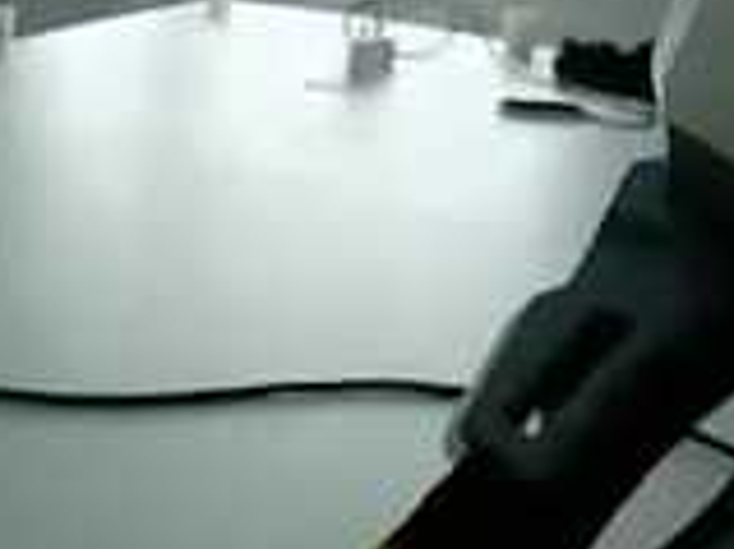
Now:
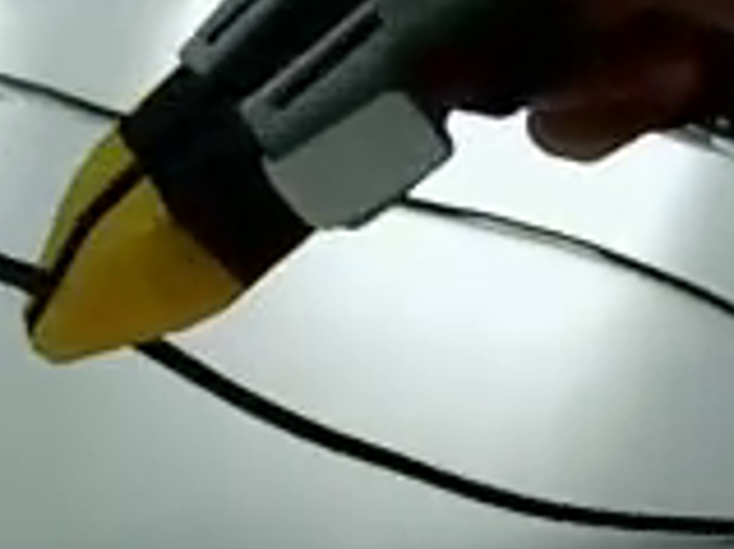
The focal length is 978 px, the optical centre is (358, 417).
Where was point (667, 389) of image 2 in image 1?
out of view
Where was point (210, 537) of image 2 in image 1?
out of view
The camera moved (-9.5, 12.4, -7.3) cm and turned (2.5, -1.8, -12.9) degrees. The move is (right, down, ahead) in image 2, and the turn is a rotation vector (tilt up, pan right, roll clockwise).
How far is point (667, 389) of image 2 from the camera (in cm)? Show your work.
Match in image 1: out of view, so can't triangulate
Depth by eye ≈ 45.7 cm
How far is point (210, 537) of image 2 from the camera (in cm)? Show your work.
Match in image 1: out of view, so can't triangulate
Depth by eye ≈ 27.0 cm
